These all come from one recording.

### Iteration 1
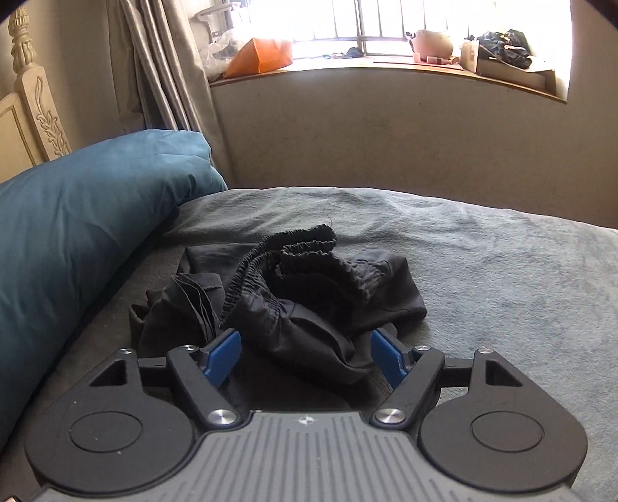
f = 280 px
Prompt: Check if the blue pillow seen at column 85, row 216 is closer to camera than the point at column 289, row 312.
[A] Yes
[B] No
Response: [B] No

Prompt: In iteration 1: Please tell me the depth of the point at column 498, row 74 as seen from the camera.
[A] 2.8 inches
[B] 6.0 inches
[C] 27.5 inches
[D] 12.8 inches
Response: [C] 27.5 inches


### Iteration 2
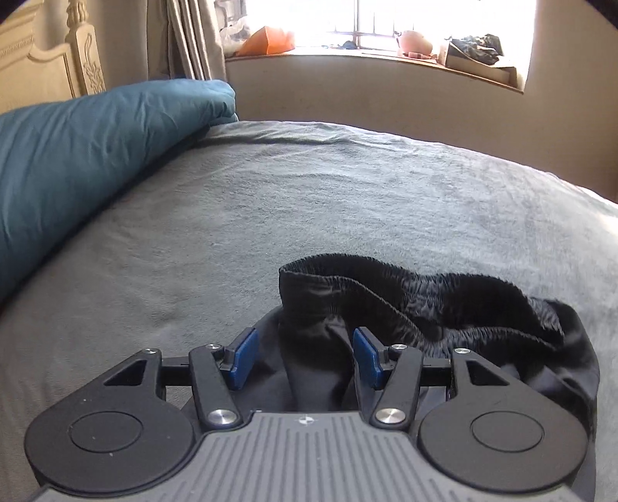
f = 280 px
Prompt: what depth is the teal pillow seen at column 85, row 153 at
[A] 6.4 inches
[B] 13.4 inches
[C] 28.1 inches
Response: [B] 13.4 inches

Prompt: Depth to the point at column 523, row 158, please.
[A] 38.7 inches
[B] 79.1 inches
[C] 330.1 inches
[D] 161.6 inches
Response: [A] 38.7 inches

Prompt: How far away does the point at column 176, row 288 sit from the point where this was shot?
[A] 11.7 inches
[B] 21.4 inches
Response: [A] 11.7 inches

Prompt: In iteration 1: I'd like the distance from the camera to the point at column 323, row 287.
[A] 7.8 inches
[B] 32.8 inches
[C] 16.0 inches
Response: [A] 7.8 inches

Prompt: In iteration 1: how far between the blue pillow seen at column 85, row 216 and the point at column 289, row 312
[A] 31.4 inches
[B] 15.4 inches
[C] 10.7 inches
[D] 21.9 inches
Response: [C] 10.7 inches

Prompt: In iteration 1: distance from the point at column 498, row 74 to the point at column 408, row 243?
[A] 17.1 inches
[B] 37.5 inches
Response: [B] 37.5 inches

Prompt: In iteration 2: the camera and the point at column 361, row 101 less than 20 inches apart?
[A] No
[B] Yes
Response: [A] No

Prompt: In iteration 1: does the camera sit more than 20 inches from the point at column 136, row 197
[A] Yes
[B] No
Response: [B] No

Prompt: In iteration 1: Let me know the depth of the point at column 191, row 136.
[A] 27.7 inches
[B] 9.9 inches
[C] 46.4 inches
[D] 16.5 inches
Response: [D] 16.5 inches

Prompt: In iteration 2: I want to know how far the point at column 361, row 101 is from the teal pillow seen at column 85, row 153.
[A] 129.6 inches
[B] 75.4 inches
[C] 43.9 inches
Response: [C] 43.9 inches

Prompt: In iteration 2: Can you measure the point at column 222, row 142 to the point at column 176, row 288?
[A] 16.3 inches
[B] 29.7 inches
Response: [A] 16.3 inches

